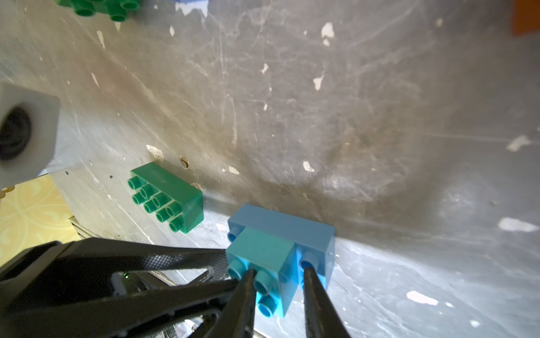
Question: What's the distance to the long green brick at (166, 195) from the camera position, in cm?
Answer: 14.0 centimeters or so.

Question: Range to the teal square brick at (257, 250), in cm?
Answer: About 9.1 centimeters.

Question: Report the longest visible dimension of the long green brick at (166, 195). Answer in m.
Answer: 0.064 meters or so.

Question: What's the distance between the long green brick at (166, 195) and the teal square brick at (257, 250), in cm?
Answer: They're about 8.9 centimeters apart.

